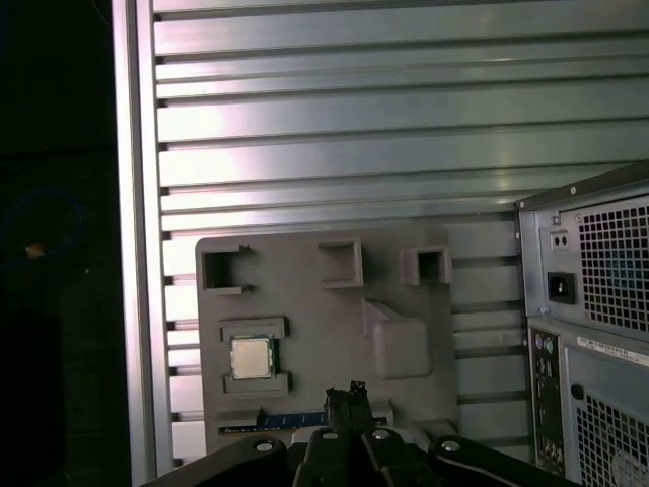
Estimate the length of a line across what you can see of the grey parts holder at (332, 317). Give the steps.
True span ≈ 21.6 cm
Opposite edges: (201, 345), (450, 327)
Apparent span = sqrt((450 - 201)^2 + (345 - 327)^2) = 250 px
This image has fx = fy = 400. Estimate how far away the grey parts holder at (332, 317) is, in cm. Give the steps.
Depth = focal length * true span / apparent span = 400 * 21.6 / 250 = 34.6 cm
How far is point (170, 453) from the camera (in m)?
0.349
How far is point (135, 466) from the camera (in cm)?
34.8
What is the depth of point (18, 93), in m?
1.201
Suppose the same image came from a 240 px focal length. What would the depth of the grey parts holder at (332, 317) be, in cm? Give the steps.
Depth = focal length * true span / apparent span = 240 * 21.6 / 250 = 20.7 cm
